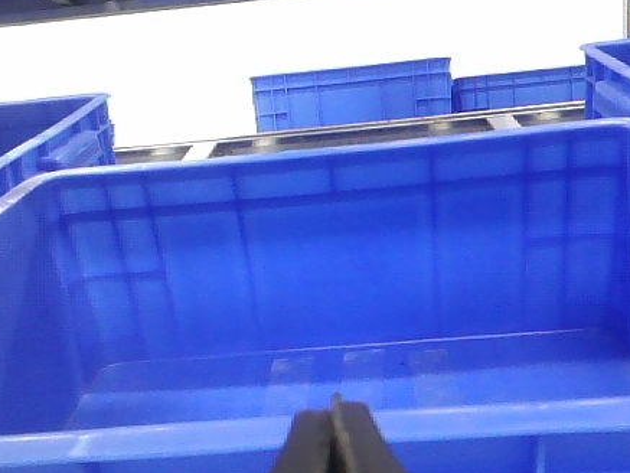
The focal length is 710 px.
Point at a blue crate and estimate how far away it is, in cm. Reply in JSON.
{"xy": [404, 88], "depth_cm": 150.3}
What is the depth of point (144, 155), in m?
1.174
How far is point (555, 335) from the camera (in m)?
0.541
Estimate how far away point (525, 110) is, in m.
1.173
